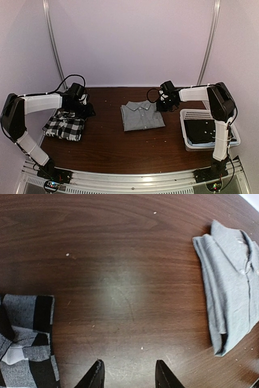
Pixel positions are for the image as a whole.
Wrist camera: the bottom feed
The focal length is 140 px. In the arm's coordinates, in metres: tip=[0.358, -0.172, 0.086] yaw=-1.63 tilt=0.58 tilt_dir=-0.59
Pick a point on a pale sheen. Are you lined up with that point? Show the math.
Pale sheen: pixel (116, 288)
Going straight down, the gripper lands at: (109, 339)
Offset right in the image ≈ 0.009 m
Offset up in the image ≈ 0.064 m
Image right, in the arm's axes = (cos(yaw), sin(yaw)) = (cos(-1.63), sin(-1.63)) = (-0.059, -0.998)
Image up, in the arm's axes = (-sin(yaw), cos(yaw)) = (0.998, -0.059)
Move = offset right × image right + offset up × image up = 0.009 × (-0.059, -0.998) + 0.064 × (0.998, -0.059) = (0.063, -0.013) m
Goal = tip + move = (0.358, -0.172) + (0.063, -0.013) = (0.421, -0.185) m
Distance to move = √(0.063² + (-0.013)²) = 0.064 m
Lined up (within 0.02 m)? 0.064 ≥ 0.02, so no
